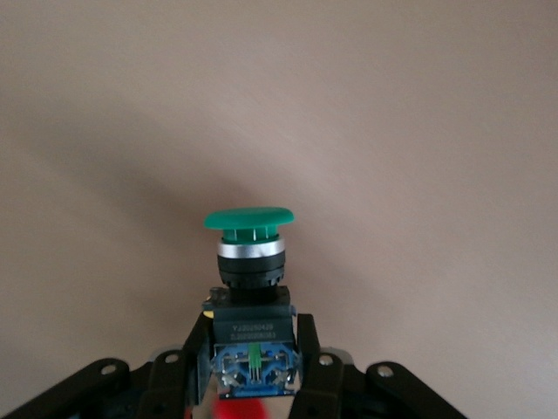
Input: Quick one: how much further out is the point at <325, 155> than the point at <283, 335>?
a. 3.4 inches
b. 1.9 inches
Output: a. 3.4 inches
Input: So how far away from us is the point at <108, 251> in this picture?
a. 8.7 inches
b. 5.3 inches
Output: a. 8.7 inches
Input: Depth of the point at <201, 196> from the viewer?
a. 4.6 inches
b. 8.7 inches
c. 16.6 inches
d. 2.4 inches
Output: b. 8.7 inches
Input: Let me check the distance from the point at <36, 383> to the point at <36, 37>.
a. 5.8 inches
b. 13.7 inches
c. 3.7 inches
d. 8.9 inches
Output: d. 8.9 inches
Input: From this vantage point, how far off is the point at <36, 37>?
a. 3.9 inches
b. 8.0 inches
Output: b. 8.0 inches
